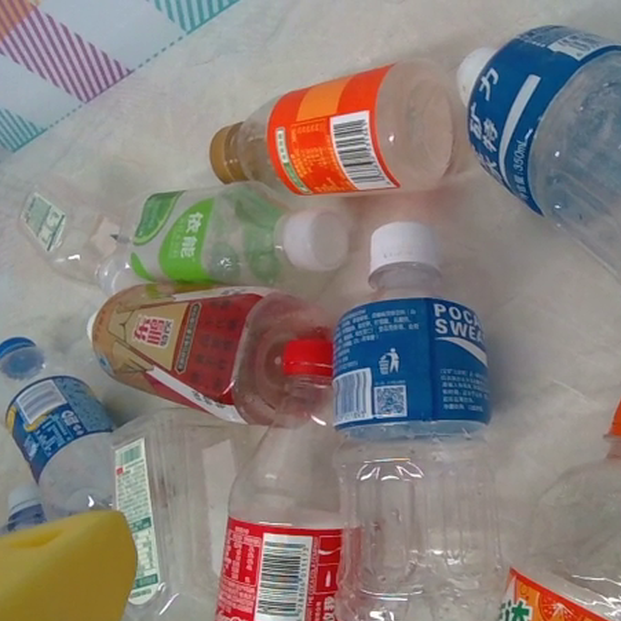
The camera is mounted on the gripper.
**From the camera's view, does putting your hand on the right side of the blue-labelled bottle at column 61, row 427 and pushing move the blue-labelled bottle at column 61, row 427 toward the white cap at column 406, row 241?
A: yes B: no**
B

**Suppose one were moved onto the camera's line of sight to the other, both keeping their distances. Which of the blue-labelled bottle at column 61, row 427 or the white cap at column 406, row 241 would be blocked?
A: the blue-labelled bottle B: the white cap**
A

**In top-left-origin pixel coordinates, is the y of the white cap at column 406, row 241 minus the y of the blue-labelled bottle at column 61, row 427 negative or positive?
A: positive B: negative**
B

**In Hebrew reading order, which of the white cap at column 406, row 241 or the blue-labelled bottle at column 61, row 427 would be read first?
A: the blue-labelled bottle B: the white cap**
B

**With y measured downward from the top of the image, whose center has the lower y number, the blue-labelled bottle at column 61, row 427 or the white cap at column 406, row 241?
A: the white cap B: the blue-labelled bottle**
A

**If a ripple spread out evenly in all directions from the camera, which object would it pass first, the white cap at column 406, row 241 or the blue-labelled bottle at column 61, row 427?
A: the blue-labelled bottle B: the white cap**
B

